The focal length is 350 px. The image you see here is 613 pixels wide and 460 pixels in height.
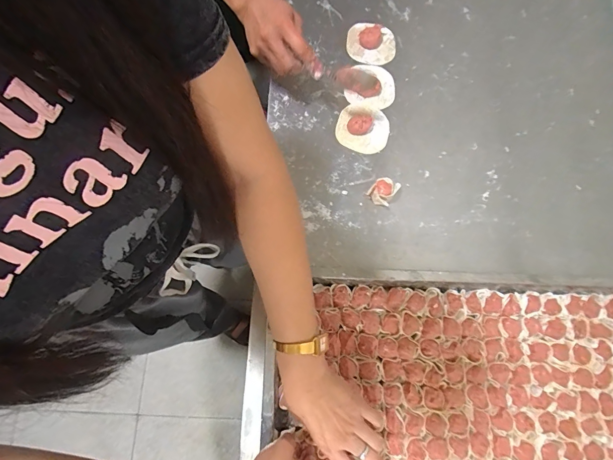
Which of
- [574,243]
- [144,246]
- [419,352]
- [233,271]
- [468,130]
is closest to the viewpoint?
[144,246]

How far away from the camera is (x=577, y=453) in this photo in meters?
0.426

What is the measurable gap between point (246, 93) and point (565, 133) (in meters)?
0.554

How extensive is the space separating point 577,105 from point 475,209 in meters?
0.260

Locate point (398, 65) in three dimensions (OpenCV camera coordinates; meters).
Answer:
(0.157, -0.280, 0.590)

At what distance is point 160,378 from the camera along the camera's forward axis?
1.201 meters

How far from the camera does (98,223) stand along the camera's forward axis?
199 millimetres

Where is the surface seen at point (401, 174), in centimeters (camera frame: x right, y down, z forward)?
(14.9, -8.8, 54.4)

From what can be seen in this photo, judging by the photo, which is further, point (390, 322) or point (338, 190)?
point (338, 190)

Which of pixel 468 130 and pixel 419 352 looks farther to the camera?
pixel 468 130

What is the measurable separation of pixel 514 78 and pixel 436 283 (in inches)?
15.84

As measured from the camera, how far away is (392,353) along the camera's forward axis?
0.448m

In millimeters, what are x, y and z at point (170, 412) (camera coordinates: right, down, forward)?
(-451, 605, 1152)

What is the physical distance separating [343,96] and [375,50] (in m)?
0.105

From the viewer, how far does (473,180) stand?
0.541 meters

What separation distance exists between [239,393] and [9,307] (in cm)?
114.1

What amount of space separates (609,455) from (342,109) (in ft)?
1.911

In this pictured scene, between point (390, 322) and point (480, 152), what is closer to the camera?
point (390, 322)

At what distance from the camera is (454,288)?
0.474m

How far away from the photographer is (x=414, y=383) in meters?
0.442

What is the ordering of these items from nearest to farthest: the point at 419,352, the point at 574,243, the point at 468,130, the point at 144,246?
the point at 144,246, the point at 419,352, the point at 574,243, the point at 468,130

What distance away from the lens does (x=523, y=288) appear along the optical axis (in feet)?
1.551

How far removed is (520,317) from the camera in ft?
1.508
